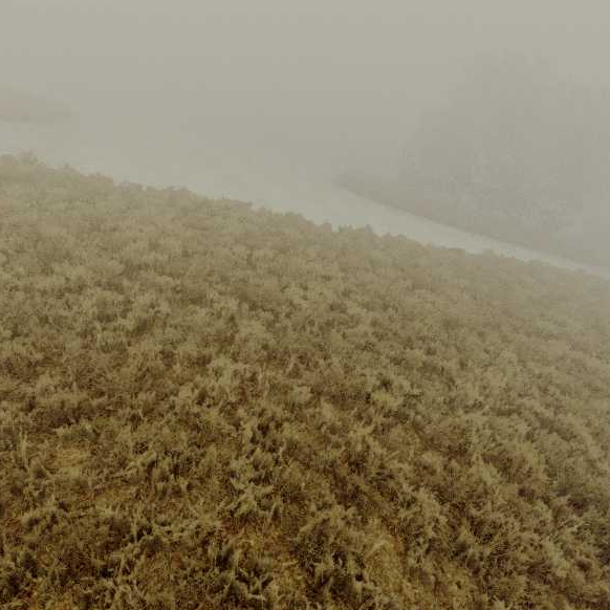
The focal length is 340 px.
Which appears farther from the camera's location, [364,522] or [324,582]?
[364,522]

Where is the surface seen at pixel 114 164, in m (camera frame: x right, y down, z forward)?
(-10.82, -8.02, 18.69)

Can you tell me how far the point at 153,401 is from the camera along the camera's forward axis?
4.74 metres

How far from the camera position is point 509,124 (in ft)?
108

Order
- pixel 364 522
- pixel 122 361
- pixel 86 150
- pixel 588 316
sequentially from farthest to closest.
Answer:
1. pixel 86 150
2. pixel 588 316
3. pixel 122 361
4. pixel 364 522

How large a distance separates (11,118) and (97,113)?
20.8 m

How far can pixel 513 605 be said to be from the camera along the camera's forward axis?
3732 mm

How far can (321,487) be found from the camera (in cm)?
445

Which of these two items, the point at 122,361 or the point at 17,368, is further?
the point at 122,361

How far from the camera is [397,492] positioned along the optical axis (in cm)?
433

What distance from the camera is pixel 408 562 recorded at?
12.4 feet

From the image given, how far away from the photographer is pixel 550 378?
8.26m

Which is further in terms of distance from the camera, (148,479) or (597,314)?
(597,314)

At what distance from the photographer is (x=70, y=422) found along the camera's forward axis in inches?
168

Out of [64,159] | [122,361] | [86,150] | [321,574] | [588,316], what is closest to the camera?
[321,574]

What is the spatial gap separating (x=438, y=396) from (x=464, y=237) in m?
24.7

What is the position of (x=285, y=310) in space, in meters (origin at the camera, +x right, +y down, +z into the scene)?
(-0.46, 0.13, 7.92)
